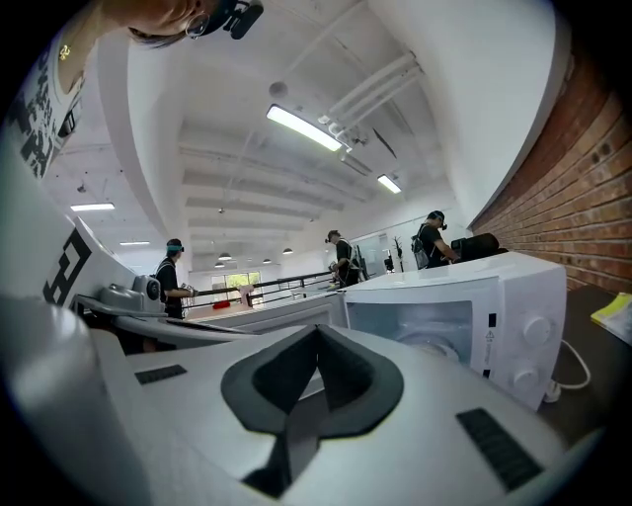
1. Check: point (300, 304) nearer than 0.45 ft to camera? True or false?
False.
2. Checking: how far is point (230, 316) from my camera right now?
0.8 ft.
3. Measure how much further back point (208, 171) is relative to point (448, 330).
7.1 ft.
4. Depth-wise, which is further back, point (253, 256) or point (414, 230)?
Point (253, 256).
